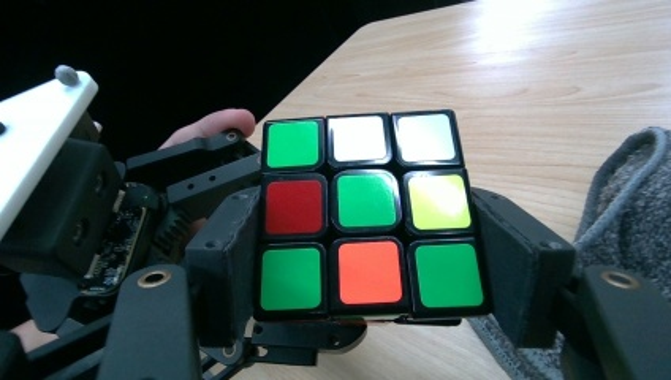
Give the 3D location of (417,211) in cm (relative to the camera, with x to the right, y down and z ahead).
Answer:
(2.1, 0.5, 8.9)

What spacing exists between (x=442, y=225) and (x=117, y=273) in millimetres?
116

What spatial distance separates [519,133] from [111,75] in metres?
0.963

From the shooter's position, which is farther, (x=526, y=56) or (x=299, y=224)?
(x=526, y=56)

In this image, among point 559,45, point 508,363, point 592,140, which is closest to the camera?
point 508,363

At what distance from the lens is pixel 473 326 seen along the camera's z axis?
0.195 meters

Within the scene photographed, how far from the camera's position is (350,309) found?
0.079 metres

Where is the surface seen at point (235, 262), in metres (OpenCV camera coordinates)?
(-0.020, 0.014, 0.069)

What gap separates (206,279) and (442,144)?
7.1 centimetres

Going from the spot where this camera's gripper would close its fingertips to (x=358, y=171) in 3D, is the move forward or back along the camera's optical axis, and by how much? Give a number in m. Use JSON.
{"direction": "back", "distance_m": 0.018}

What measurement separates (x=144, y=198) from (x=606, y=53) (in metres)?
0.390

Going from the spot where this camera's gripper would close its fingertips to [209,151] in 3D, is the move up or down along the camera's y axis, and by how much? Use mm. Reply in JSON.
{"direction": "up", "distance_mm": 26}

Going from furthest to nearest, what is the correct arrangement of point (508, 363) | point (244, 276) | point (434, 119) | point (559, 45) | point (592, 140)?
point (559, 45)
point (592, 140)
point (508, 363)
point (434, 119)
point (244, 276)

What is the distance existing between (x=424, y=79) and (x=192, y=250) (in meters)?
0.408

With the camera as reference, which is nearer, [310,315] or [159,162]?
[310,315]

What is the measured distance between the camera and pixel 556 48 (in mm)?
349

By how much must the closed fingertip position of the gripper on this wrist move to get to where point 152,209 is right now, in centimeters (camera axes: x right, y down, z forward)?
(-8.4, 0.0, 2.9)

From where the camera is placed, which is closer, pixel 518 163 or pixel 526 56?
pixel 518 163

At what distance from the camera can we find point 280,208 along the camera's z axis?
9.1 cm

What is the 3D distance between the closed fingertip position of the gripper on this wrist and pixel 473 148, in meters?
0.223

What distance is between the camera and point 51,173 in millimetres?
106

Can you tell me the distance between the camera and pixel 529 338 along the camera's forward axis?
2.80 inches

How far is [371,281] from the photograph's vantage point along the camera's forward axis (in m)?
0.082

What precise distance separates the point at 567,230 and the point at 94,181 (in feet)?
0.811

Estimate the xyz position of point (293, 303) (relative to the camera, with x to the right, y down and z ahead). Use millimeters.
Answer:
(-10, 26, 81)

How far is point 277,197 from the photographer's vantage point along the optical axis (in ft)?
0.303

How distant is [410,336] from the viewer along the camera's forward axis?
209mm
